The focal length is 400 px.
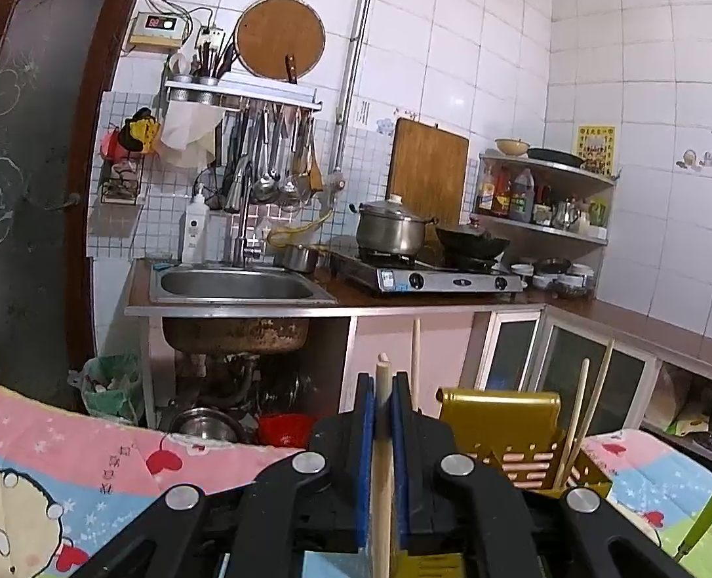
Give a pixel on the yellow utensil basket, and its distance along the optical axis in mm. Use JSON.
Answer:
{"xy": [503, 440], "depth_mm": 299}

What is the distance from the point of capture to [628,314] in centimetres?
160.3

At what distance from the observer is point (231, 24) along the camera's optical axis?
1.25 m

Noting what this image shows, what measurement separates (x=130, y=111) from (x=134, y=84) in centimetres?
10.0

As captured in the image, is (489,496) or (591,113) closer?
(489,496)

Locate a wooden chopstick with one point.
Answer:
[380, 525]

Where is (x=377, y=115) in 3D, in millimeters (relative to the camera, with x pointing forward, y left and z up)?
(1643, -88, 753)

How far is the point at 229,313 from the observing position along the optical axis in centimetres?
95.4

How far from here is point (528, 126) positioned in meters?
2.10

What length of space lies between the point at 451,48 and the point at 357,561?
6.838 feet

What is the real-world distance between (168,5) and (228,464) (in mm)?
1533

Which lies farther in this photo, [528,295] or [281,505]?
[528,295]

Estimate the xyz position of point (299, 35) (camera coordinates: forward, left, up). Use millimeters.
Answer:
(1370, 237, 1002)

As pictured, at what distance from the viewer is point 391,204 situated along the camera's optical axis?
1.40 m

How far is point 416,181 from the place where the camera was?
5.872 feet

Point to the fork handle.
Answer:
(710, 515)

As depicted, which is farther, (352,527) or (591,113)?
(591,113)

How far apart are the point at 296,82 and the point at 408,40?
0.61 metres

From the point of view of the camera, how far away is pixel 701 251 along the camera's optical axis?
1.37 m

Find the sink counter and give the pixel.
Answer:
(238, 289)

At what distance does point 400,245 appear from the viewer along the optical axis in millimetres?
1375
